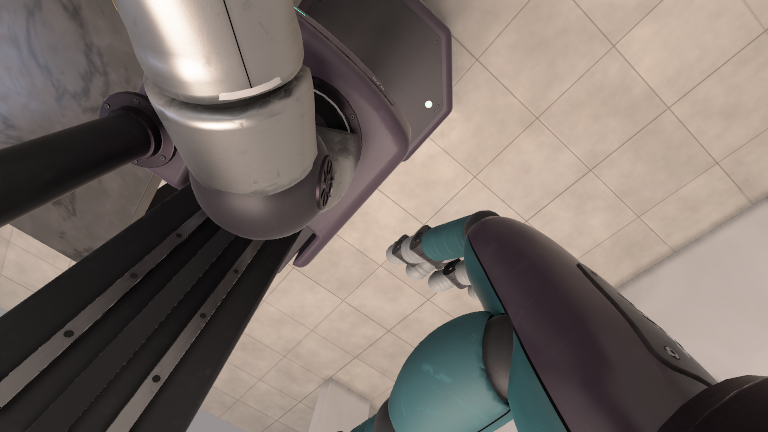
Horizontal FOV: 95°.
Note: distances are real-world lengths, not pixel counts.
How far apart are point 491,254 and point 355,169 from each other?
0.28 meters

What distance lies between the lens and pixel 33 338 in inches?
8.83

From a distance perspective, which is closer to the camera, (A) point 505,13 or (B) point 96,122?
(B) point 96,122

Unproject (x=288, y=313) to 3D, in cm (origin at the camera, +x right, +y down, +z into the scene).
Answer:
(-50.5, 51.6, 187.9)

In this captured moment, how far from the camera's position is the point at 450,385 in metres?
0.09

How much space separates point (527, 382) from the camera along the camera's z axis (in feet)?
0.26

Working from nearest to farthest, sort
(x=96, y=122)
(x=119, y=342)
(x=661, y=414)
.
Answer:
(x=661, y=414) < (x=119, y=342) < (x=96, y=122)

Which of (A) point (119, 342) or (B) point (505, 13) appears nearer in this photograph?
(A) point (119, 342)

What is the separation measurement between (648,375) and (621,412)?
1.1 centimetres

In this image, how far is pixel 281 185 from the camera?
10.15 inches

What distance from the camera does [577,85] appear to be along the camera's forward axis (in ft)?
3.94

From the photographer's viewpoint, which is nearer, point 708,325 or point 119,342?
point 119,342

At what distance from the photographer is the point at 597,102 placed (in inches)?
48.05

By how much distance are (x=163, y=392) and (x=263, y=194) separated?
155 millimetres

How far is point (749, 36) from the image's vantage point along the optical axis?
1086mm

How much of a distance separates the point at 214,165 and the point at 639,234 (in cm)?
167.9

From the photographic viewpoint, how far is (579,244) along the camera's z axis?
1.50m

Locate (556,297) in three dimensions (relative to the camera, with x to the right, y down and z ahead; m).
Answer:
(0.042, 0.020, 0.087)

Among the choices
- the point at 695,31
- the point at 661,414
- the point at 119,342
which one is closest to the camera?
the point at 661,414

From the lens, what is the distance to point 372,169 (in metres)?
0.41

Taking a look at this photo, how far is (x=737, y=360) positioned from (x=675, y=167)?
2.156 ft

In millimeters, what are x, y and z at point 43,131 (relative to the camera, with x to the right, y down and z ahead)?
(-609, -151, 636)

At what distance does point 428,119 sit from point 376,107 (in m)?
0.71
